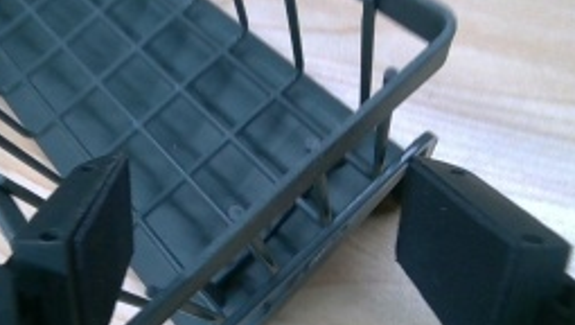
In this image, the depth of point (325, 253) is roughly 0.168 m.
The camera sees point (411, 41) at a depth of 0.217 m.
The direct distance between point (296, 186) and point (573, 199) works out to 0.123 m.
